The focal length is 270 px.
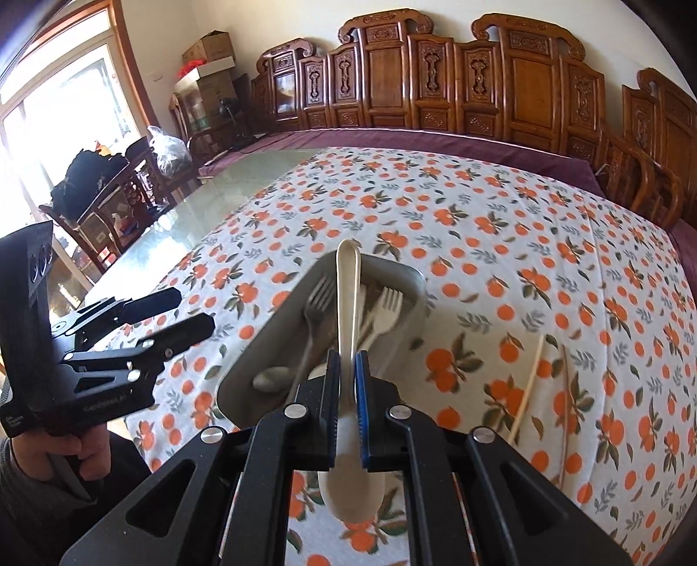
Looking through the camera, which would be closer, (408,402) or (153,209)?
(408,402)

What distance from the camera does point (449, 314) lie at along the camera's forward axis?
0.277 meters

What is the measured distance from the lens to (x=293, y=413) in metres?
0.075

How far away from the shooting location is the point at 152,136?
1368mm

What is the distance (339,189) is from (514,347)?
1.389 ft

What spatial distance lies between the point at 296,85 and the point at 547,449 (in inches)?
74.17

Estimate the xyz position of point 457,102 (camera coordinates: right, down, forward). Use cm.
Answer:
(48.8, -81.8, 93.8)

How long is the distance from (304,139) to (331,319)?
50.03 inches

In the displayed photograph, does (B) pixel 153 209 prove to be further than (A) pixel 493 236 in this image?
Yes

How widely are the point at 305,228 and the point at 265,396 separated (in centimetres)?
28.7

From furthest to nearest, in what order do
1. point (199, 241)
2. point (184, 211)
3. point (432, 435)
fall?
point (184, 211) > point (199, 241) > point (432, 435)

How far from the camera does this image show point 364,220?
1.394ft

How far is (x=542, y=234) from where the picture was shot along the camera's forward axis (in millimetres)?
335

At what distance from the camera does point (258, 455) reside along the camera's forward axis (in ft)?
0.184

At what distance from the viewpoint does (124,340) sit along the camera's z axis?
13.58 inches

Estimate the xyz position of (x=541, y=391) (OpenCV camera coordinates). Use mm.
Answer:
(185, 102, 193)

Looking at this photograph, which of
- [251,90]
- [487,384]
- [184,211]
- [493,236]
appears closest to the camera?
[487,384]

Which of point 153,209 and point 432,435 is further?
point 153,209

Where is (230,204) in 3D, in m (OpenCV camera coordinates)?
(-0.287, -0.194, 0.596)

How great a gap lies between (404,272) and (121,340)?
48.4 centimetres

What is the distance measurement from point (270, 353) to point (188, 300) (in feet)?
0.723

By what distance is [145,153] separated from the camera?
0.919m

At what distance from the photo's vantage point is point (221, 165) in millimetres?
1270
